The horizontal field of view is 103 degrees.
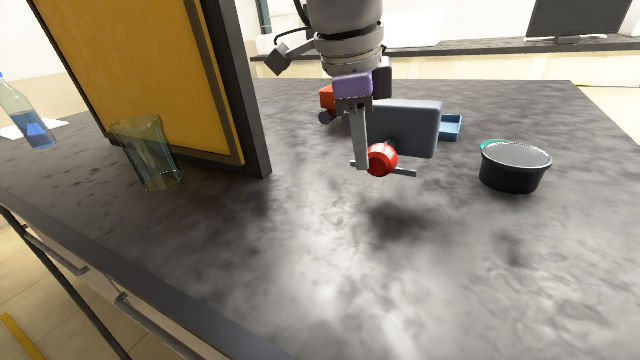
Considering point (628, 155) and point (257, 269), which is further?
point (628, 155)

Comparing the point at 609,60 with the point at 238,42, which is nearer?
the point at 238,42

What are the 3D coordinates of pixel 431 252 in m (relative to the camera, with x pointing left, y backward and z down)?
(-0.164, -0.377, 0.106)

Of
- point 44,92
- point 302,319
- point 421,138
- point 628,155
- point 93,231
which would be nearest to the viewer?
point 302,319

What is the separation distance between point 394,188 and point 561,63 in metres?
2.361

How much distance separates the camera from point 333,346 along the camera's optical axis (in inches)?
11.08

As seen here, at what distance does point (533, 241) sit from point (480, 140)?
362 mm

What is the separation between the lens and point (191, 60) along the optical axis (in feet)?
1.614

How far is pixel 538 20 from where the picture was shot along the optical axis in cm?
190.2

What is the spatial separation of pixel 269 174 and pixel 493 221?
45.6cm

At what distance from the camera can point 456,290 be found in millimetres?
323

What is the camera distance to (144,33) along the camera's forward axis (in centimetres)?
51.5

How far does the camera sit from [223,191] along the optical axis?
1.875ft

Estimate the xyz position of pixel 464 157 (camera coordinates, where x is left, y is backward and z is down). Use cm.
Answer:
(-33.8, -59.9, -5.3)

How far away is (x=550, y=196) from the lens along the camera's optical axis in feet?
1.497

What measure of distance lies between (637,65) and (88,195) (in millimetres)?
3077

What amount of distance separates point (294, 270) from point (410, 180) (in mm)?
311

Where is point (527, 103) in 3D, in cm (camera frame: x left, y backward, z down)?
(-69.7, -86.1, -25.7)

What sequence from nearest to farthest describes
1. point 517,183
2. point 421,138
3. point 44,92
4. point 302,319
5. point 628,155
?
point 302,319
point 421,138
point 517,183
point 628,155
point 44,92

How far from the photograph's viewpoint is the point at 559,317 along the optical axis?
28.5cm

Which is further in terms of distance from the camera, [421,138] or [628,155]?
[628,155]

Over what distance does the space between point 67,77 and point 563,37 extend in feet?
12.660

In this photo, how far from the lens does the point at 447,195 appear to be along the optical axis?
486 mm
